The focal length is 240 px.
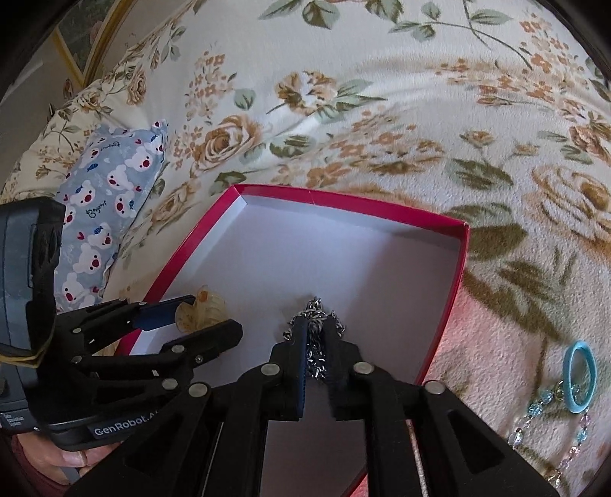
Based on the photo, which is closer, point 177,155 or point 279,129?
point 279,129

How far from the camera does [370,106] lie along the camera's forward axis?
0.28 meters

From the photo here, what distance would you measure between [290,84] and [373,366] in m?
0.40

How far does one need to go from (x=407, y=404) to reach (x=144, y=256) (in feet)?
1.37

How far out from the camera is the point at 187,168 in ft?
1.42

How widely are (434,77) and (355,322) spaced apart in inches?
14.15

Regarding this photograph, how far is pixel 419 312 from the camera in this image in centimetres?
11.8

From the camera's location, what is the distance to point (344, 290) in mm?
147

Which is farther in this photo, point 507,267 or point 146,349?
point 146,349

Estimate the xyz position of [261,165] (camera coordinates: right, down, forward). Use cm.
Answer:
(-7.0, -13.9, 31.4)

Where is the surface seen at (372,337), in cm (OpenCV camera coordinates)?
(3.5, 4.2, 12.3)

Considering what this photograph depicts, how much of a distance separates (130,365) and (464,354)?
170 millimetres

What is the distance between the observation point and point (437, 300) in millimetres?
116

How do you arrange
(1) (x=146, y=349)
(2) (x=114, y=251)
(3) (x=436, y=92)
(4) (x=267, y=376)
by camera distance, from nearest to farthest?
(4) (x=267, y=376)
(1) (x=146, y=349)
(3) (x=436, y=92)
(2) (x=114, y=251)

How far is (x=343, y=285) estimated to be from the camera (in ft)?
0.49

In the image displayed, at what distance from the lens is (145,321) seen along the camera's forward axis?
14.0cm

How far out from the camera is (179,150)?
1.438 feet
